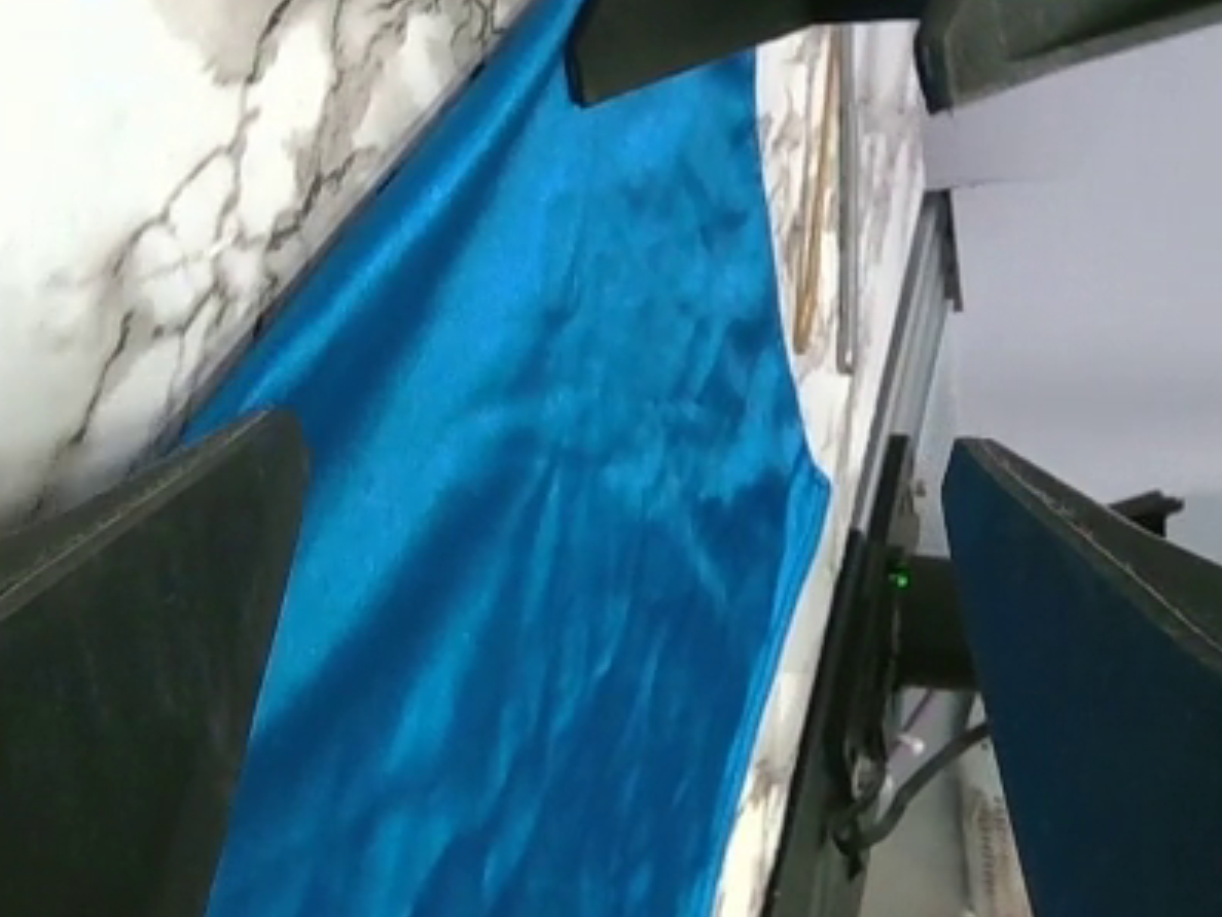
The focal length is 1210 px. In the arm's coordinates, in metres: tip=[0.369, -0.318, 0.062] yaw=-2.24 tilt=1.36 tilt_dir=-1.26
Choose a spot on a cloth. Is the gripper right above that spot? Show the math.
Cloth: pixel (535, 375)
Going straight down, the gripper lands at: (303, 461)
Error right in the image ≈ 0.073 m
Error up in the image ≈ 0.013 m
Image right, in the arm's axes = (cos(yaw), sin(yaw)) = (cos(-2.24), sin(-2.24)) = (-0.620, -0.784)
Image up, in the arm's axes = (-sin(yaw), cos(yaw)) = (0.784, -0.620)
Move = error right × image right + error up × image up = 0.073 × (-0.620, -0.784) + 0.013 × (0.784, -0.620) = (-0.035, -0.065) m
New position = tip + move = (0.369, -0.318) + (-0.035, -0.065) = (0.334, -0.383) m
Length of the move = √((-0.035)² + (-0.065)²) = 0.074 m
Lined up (within 0.02 m)? 0.074 ≥ 0.02, so no
